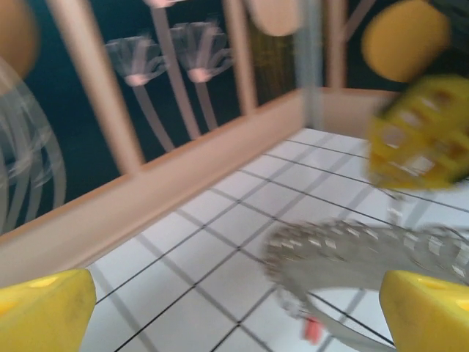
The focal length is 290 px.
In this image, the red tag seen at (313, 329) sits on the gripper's right.
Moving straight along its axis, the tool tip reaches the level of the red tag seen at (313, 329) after 6.8 in.
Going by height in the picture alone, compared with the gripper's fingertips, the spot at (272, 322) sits lower.
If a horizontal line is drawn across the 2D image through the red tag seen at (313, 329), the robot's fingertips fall above it.
